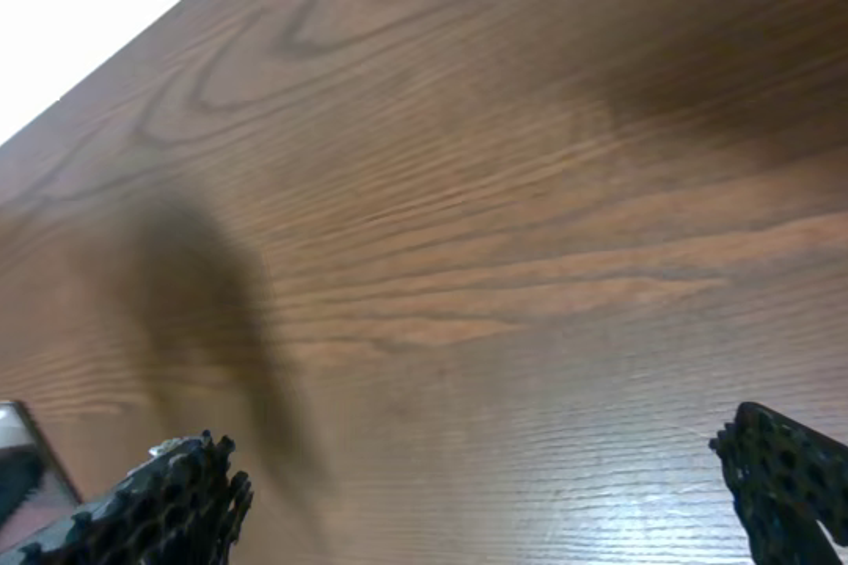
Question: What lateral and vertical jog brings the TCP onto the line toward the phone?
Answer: Needs 21.4 cm left and 12.4 cm down to point at the phone.

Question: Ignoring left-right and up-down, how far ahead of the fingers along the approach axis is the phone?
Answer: Roughly 10.6 cm ahead of the tips.

